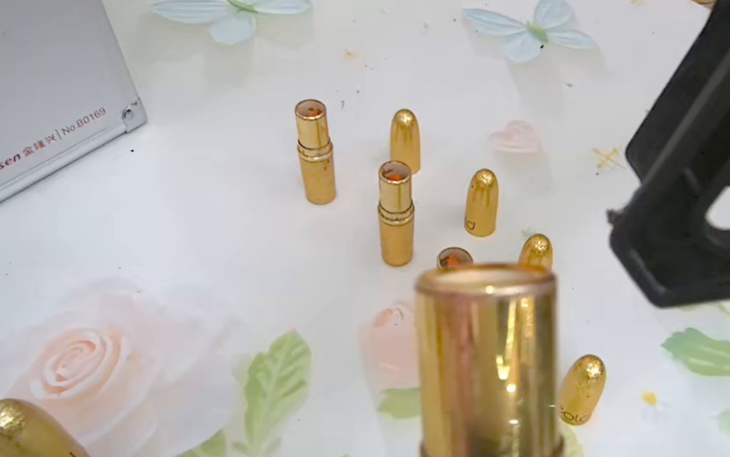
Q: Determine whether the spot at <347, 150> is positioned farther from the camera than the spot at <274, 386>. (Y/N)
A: Y
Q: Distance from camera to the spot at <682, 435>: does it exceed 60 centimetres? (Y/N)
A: N
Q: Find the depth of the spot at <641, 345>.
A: From the viewpoint of this photo, the spot at <641, 345> is 29.7 centimetres away.
